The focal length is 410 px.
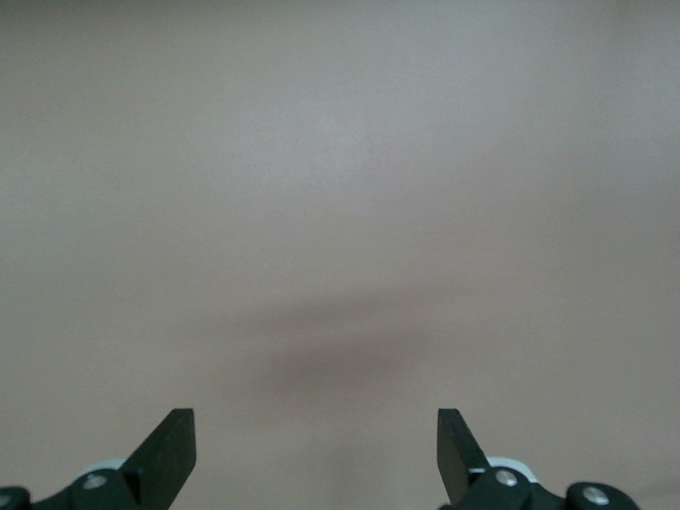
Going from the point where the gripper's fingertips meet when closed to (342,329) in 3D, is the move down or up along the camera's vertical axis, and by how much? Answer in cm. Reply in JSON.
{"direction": "down", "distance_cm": 4.2}

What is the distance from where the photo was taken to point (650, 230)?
1.992 ft

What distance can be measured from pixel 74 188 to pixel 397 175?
456 millimetres

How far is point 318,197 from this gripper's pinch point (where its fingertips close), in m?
0.449

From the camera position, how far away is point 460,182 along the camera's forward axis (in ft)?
1.935

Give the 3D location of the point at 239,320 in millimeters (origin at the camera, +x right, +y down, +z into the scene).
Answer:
(-153, 90, 609)

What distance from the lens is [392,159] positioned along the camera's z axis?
0.582m

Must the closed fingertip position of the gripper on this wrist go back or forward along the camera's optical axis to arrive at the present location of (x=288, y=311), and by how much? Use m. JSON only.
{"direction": "forward", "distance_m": 0.444}

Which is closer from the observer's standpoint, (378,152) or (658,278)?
(378,152)

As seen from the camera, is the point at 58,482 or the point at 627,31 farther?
the point at 58,482

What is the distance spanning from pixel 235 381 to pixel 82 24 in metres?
0.537

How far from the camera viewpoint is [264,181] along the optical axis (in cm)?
58.1

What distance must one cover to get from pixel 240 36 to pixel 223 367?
470mm

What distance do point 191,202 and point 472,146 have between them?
406 mm

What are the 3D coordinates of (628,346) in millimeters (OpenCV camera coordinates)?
(442, 135, 632)

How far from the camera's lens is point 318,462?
0.644 metres

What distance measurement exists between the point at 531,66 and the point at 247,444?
0.697 m

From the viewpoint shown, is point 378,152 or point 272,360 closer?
point 378,152

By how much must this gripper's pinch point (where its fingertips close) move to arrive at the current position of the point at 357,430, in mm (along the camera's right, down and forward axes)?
(32, 204, 474)

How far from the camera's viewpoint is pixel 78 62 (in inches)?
21.72

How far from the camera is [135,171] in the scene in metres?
0.574

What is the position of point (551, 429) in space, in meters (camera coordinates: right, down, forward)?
(0.331, 0.270, 0.648)

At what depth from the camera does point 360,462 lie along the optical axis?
0.646m

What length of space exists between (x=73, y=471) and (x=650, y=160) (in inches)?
38.79

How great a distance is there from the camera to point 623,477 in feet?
2.176
